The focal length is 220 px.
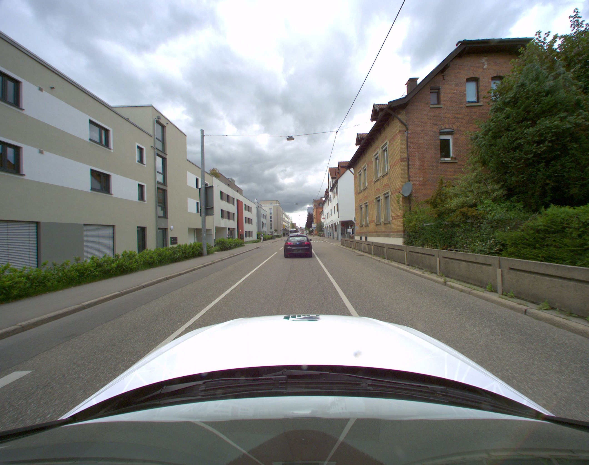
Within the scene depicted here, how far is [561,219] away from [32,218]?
61.0 feet

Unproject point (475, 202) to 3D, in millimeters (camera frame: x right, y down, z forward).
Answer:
(6430, -1016, 8008)

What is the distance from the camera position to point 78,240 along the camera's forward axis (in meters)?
11.9

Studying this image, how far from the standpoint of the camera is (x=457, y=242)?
8679 mm

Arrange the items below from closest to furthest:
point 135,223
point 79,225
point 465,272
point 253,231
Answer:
point 465,272 < point 79,225 < point 135,223 < point 253,231

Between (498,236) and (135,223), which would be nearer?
(498,236)

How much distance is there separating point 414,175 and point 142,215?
1915 cm

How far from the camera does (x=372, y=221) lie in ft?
60.4

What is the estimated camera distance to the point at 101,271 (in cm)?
808

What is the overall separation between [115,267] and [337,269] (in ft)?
28.4

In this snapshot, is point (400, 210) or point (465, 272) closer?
point (465, 272)

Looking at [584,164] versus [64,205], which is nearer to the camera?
[584,164]

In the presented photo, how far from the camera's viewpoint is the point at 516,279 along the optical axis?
4420mm

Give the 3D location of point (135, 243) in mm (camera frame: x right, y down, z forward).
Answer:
(-11810, 882, 15913)

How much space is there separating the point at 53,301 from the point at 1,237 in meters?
7.33

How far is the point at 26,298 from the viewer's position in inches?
219

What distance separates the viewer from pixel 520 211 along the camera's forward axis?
733 centimetres

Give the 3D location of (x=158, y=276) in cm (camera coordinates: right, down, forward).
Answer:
(-524, 167, 826)

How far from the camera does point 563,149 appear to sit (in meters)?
6.12

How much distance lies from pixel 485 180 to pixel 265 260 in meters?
10.8

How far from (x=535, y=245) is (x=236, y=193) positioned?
41.0m

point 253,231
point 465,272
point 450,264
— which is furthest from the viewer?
point 253,231

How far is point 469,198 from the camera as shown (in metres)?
7.86
